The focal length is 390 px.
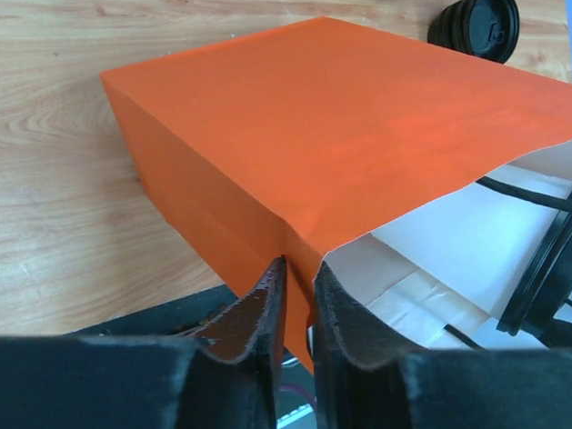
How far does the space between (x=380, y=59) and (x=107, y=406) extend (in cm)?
26.3

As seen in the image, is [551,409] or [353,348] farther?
[353,348]

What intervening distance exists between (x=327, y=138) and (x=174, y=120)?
8.3 centimetres

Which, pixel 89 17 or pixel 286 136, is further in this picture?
pixel 89 17

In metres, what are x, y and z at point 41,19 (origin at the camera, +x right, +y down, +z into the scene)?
(-0.193, -0.154, 0.317)

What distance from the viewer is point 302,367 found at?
42.0 cm

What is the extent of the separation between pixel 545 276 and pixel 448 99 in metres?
0.112

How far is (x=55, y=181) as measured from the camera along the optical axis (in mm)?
322

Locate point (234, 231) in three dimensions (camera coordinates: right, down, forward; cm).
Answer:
(-2.4, 0.8, 18.4)

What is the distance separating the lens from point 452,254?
22.7 cm

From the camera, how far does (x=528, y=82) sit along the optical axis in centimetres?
21.6

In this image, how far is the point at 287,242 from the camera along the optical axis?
137 millimetres

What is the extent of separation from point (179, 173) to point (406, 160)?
0.122 m

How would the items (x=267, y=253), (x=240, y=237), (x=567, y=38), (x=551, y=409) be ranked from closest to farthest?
(x=551, y=409)
(x=267, y=253)
(x=240, y=237)
(x=567, y=38)

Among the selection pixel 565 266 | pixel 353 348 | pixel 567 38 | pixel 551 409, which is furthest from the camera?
pixel 567 38

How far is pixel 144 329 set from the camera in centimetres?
36.2

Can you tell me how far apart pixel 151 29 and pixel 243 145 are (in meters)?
0.245

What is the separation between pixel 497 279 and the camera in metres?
0.219

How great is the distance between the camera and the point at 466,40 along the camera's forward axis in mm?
464

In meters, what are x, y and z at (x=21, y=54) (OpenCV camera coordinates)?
(-0.205, -0.124, 0.311)

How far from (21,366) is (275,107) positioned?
18.8 cm

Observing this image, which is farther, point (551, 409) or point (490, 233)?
point (490, 233)

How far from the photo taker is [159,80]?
0.847ft
